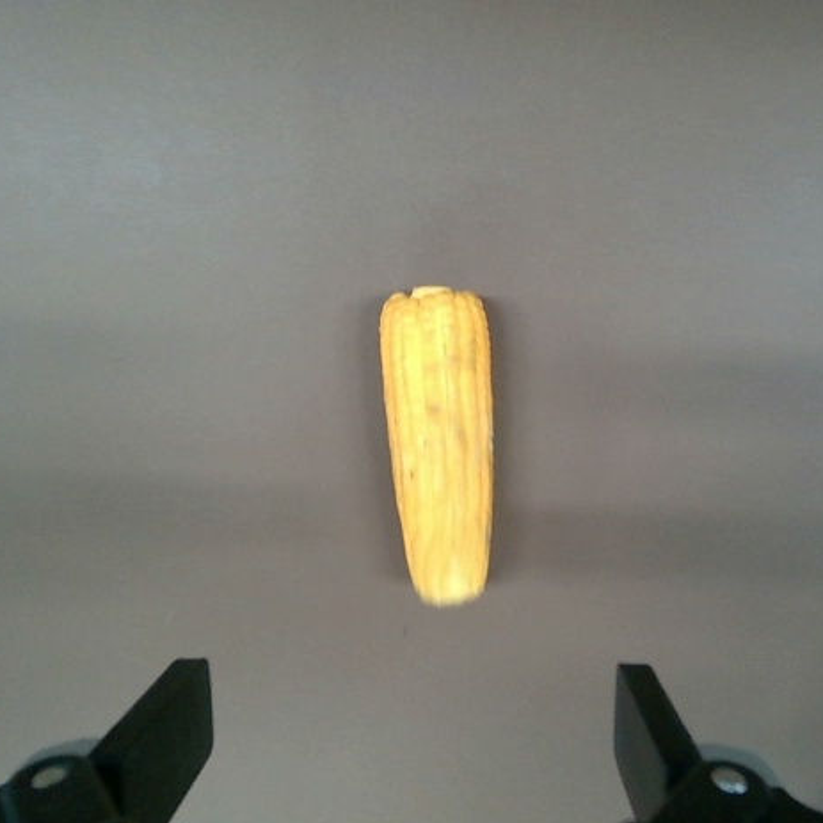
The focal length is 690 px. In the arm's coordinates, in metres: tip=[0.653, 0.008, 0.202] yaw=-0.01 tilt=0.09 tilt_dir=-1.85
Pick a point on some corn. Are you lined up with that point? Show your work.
Corn: at (441, 445)
Spot straight below the gripper: (446, 487)
Error right in the image: about -0.001 m
Error up in the image: about 0.020 m
Image right, in the arm's axes = (cos(yaw), sin(yaw)) = (cos(-0.01), sin(-0.01)) = (1.000, -0.010)
Image up, in the arm's axes = (-sin(yaw), cos(yaw)) = (0.010, 1.000)
Move = error right * image right + error up * image up = -0.001 * (1.000, -0.010) + 0.020 * (0.010, 1.000) = (-0.001, 0.020) m
Goal = tip + move = (0.653, 0.008) + (-0.001, 0.020) = (0.652, 0.028) m
Length of the move = sqrt((-0.001)^2 + 0.020^2) = 0.02002 m
Lined up (within 0.02 m)? 0.02002 >= 0.02, so no
